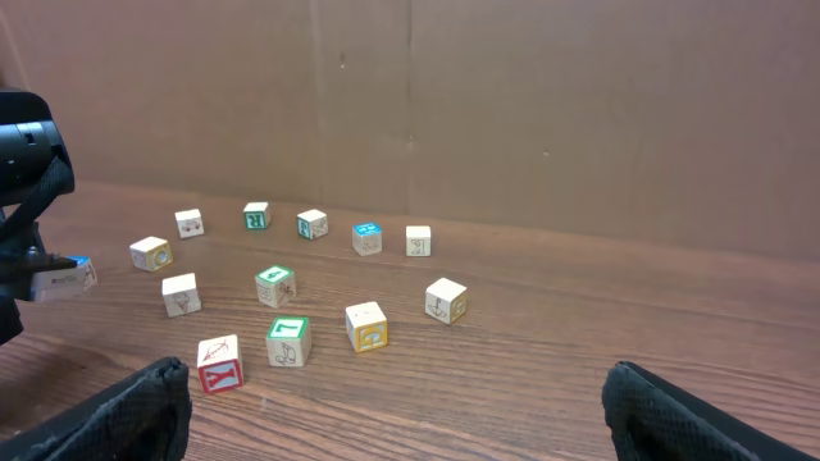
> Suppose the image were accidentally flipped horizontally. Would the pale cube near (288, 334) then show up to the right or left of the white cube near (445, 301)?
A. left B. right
B
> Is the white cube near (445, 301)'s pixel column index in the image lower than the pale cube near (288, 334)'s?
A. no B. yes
A
